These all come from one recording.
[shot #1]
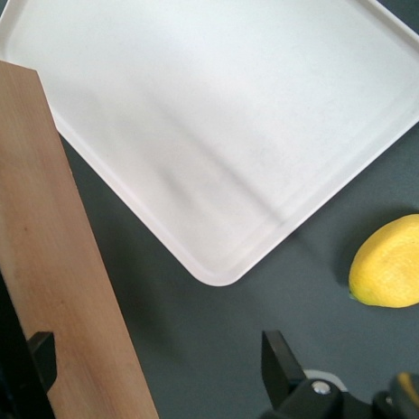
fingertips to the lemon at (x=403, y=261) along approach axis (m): 0.10
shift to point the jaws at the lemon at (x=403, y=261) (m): right: 0.18 and up: 0.01
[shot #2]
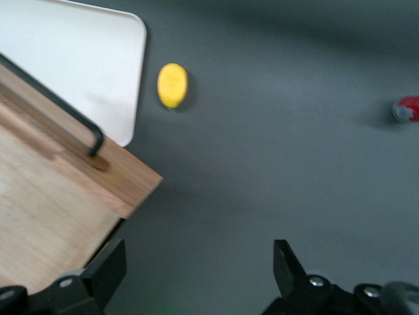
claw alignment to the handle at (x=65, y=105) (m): left: 0.13 and up: 0.09
